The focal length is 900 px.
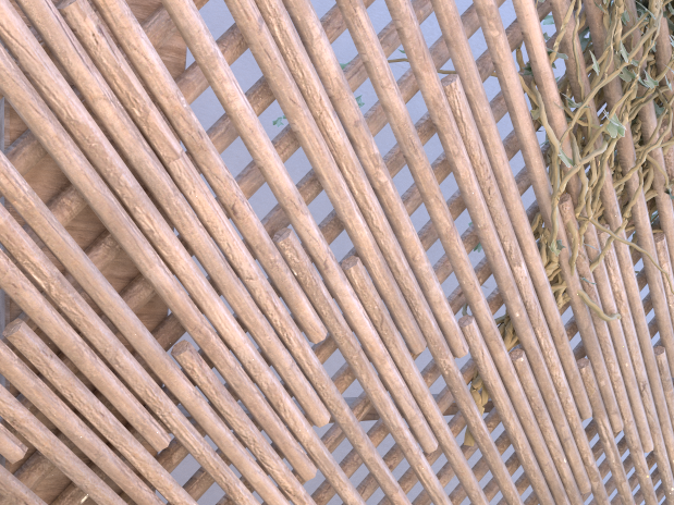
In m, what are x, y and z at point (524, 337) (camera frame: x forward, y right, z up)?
(1.88, 0.38, -0.17)

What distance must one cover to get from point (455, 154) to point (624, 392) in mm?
839

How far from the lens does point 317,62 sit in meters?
1.46

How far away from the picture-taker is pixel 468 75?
1.65 m

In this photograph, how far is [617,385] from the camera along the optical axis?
213 centimetres

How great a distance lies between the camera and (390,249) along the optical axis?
5.25 ft

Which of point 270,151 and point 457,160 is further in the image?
point 457,160

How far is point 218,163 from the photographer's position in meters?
1.37

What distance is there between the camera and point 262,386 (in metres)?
1.48

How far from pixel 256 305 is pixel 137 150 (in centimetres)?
29

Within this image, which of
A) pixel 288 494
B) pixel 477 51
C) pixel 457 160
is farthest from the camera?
pixel 477 51

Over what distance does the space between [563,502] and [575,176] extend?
755 millimetres

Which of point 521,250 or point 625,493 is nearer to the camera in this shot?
point 521,250

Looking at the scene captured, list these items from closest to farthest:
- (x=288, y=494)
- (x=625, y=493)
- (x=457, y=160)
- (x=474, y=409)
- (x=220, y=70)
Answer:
(x=220, y=70) < (x=288, y=494) < (x=457, y=160) < (x=474, y=409) < (x=625, y=493)

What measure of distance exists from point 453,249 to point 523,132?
0.24 meters

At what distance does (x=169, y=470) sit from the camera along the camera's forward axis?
146 cm

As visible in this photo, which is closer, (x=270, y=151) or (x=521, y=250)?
(x=270, y=151)

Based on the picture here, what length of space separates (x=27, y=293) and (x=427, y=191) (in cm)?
70

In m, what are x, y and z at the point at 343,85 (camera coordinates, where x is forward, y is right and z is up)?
(1.48, 0.01, 0.23)

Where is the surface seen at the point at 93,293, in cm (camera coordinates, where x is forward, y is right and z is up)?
(128, -33, -6)

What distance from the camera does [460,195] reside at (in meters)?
1.77

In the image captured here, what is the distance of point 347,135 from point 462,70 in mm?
243

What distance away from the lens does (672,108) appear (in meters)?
2.03
